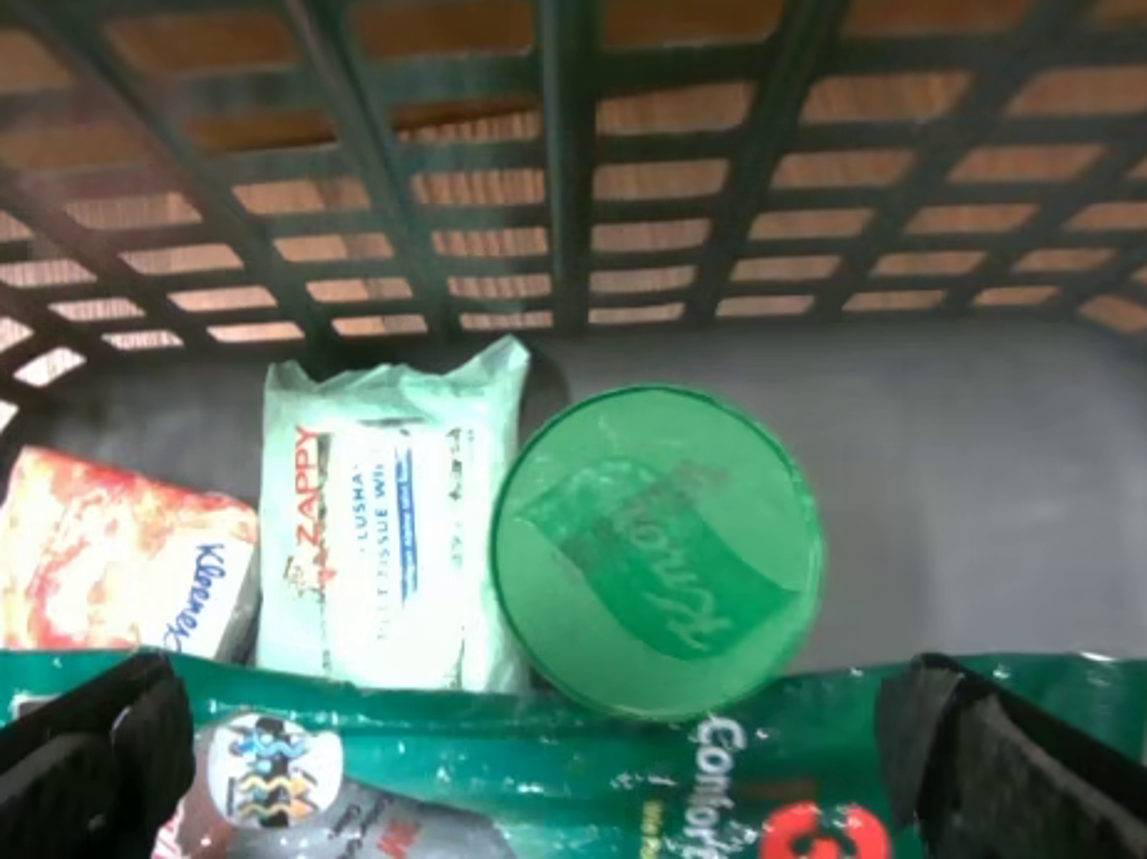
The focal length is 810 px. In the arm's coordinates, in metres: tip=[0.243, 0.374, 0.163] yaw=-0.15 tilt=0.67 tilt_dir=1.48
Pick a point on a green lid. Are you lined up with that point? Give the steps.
Green lid: pixel (656, 547)
Where the gripper would land if lowered vertically: (554, 655)
Error right in the picture ≈ 0.020 m
Error up in the picture ≈ 0.021 m
Picture right, in the arm's axes = (cos(yaw), sin(yaw)) = (cos(-0.15), sin(-0.15)) = (0.989, -0.149)
Picture up, in the arm's axes = (-sin(yaw), cos(yaw)) = (0.149, 0.989)
Move = error right × picture right + error up × picture up = 0.020 × (0.989, -0.149) + 0.021 × (0.149, 0.989) = (0.023, 0.018) m
New position = tip + move = (0.243, 0.374) + (0.023, 0.018) = (0.266, 0.392) m
Distance to move = √(0.023² + 0.018²) = 0.029 m
Lined up (within 0.02 m)? 0.029 ≥ 0.02, so no
